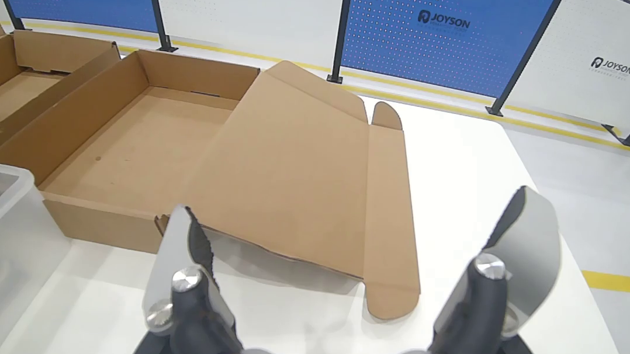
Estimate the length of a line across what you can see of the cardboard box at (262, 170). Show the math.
True span ≈ 48.2 cm
Opposite edges: (44, 113), (411, 210)
Span in the image = √((411 − 44)² + (210 − 113)²) = 380 px
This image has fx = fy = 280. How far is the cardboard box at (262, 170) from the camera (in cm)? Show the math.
Depth = focal length × true span ÷ span in the image = 280 × 48.2 ÷ 380 = 35.5 cm
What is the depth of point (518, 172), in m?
0.49
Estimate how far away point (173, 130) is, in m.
0.42
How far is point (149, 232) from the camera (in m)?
0.26
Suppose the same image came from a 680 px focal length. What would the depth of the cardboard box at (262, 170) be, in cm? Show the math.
Depth = focal length × true span ÷ span in the image = 680 × 48.2 ÷ 380 = 86.3 cm
